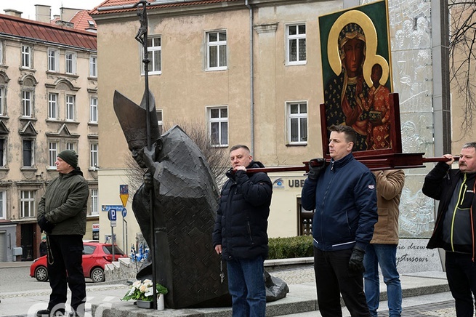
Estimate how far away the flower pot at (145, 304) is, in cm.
895.3
